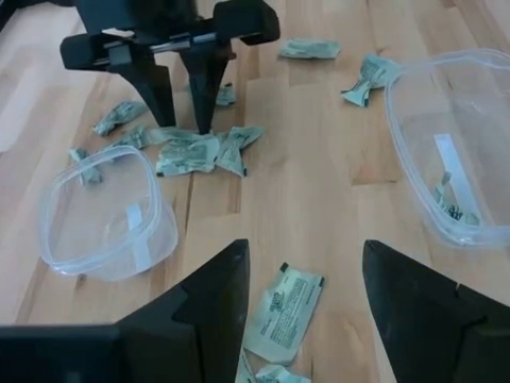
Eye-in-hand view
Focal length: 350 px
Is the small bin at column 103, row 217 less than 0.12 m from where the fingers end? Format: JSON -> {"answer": false}
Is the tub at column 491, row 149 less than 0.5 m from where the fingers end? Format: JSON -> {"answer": true}
